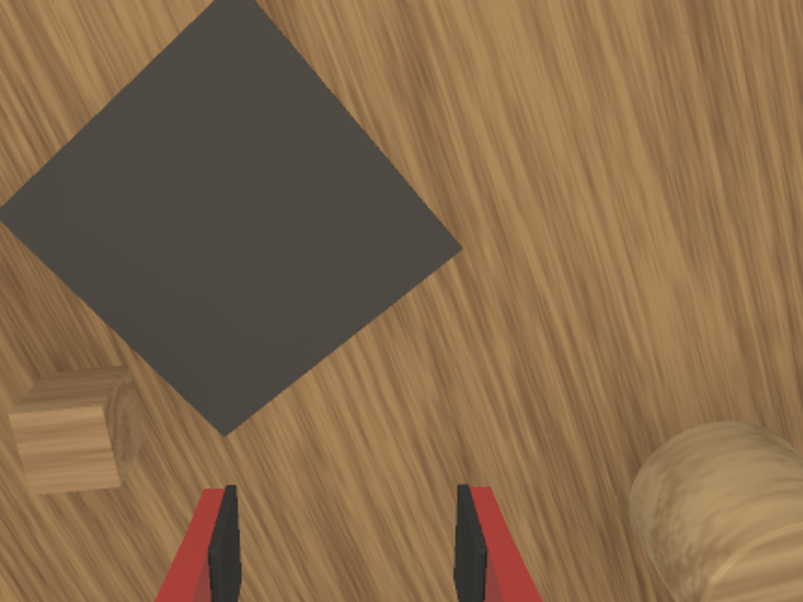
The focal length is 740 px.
Operator: How far left or right should I steer the arm to line up with the cylinder?
Robot: right by 0.102 metres
Operator: How far do I need to slide sideways to line up with the tile near (x=229, y=216)?
Robot: left by 0.031 metres
Operator: From the TCP, which is closer: the point at (x=761, y=361) or the cube near (x=78, y=430)?
Robot: the cube near (x=78, y=430)
Operator: How much more must the gripper move forward for its fingers to be level with the tile near (x=229, y=216)?
Robot: 0.109 metres
Operator: How far from the tips of my gripper is the point at (x=770, y=12)?
Robot: 0.168 metres
